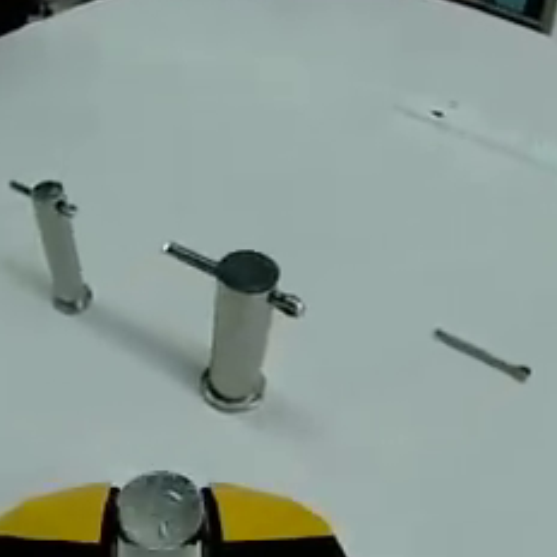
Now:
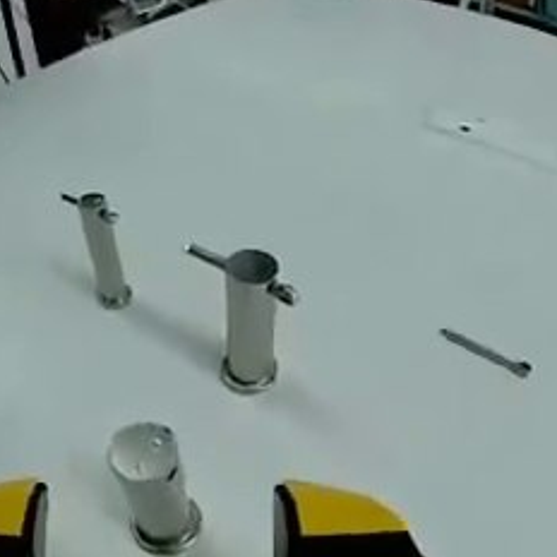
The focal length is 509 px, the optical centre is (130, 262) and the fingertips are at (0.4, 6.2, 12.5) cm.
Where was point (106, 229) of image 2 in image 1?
[64, 223]
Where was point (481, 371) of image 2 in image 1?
[479, 376]
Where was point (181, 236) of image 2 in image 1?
[152, 234]
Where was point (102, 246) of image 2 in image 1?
[58, 242]
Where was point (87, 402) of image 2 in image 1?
[47, 425]
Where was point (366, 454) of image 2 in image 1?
[366, 476]
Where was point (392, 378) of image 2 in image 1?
[388, 387]
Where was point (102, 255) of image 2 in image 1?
[58, 253]
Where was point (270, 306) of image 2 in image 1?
[267, 316]
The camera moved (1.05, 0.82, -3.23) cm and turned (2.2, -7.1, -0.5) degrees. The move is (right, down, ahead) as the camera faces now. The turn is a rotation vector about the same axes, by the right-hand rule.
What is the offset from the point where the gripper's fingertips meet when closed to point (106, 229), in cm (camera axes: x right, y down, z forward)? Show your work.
Match in image 1: (64, 223)
Lens distortion: small
Without the rotation = (64, 223) rotated by (-2.2, 7.1, 0.5) degrees = (128, 243)
Shift in x = 128 - 106 = 22 px
Pixels from centre = 128 - 130 = -2 px
Depth = (focal length · move right - pixels from centre · move ahead) / shift = (509 · 1.05 - (-2) · (-3.23)) / 22 = (534.45 - 6.46) / 22 = 527.99 / 22 = 24.0 cm
Right of the camera = (x - centre x) · depth / focal length = (106 - 130) · 24.0 / 509 = -1.1 cm
Down from the camera = (y - centre y) · depth / focal length = (229 - 262) · 24.0 / 509 = -1.6 cm
Offset = (right, down, depth) - fingertips = (-1.1, -1.6, 24.0) - (0.4, 6.2, 12.5) = (-1.5, -7.8, 11.5) cm
If I closed now, would that point be between the fingertips? no
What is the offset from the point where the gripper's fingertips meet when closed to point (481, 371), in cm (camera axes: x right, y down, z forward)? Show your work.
Match in image 1: (479, 376)
Lens distortion: large, but it mostly cancels out here
Without the rotation = (479, 376) rotated by (-2.2, 7.1, 0.5) degrees = (584, 413)
Shift in x = 584 - 481 = 103 px
Pixels from centre = 584 - 130 = 454 px
Depth = (focal length · move right - pixels from centre · move ahead) / shift = (509 · 1.05 - 454 · (-3.23)) / 103 = (534.45 - (-1466.42)) / 103 = 2000.87 / 103 = 19.4 cm
Right of the camera ≈ 16.5 cm
Down from the camera ≈ 5.1 cm
Offset = (right, down, depth) - fingertips = (16.5, 5.1, 19.4) - (0.4, 6.2, 12.5) = (16.1, -1.1, 6.9) cm
If I closed now, would that point be between the fingertips? no
